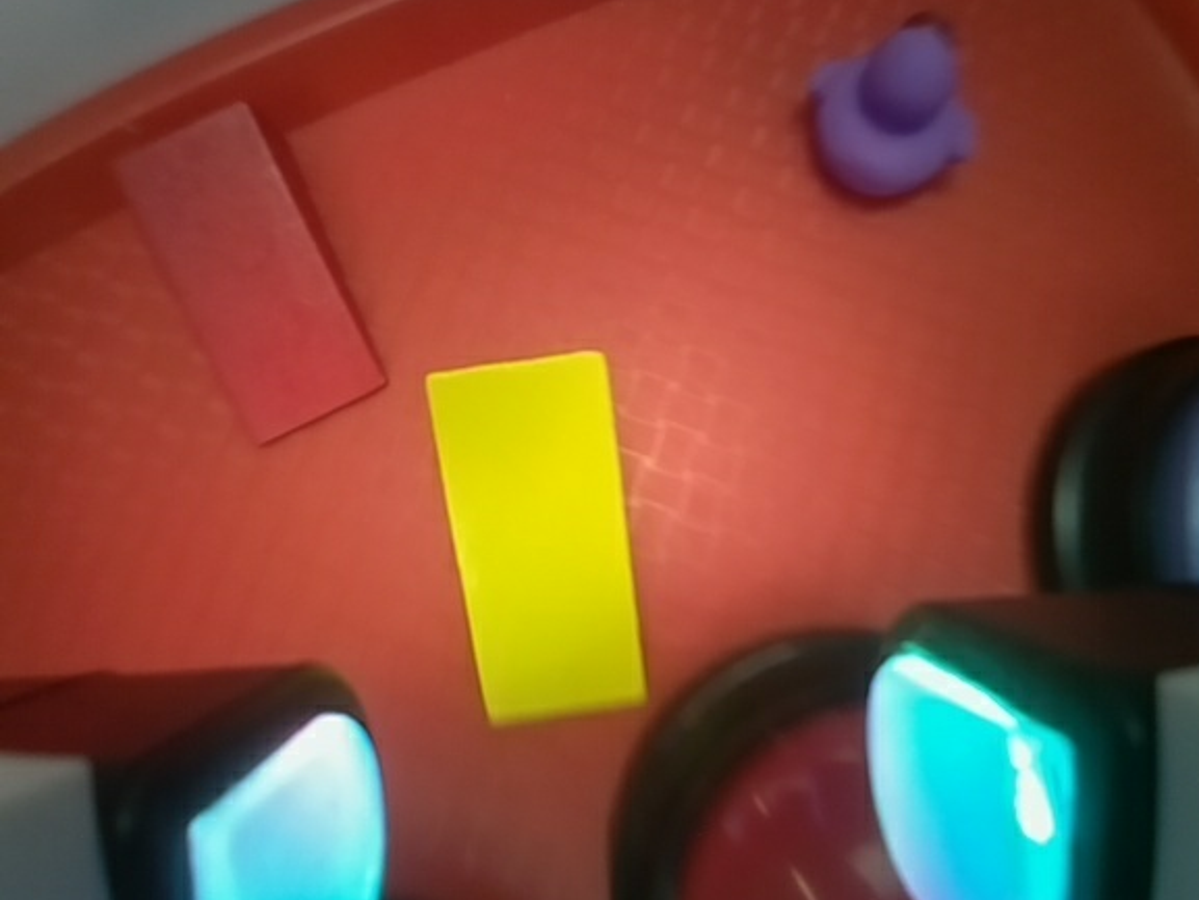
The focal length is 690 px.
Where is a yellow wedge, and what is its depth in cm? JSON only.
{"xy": [539, 535], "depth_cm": 12.1}
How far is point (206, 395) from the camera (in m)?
0.136
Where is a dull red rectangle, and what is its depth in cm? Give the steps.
Location: (250, 273)
Edges: (184, 306), (314, 240)
Apparent span = sqrt((314 - 184)^2 + (306 - 240)^2) = 146 px
Actual span ≈ 2.9 cm
Depth = focal length * actual span / apparent span = 690 * 2.9 / 146 = 13.7 cm
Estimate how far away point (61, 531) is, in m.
0.131
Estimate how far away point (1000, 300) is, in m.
0.149
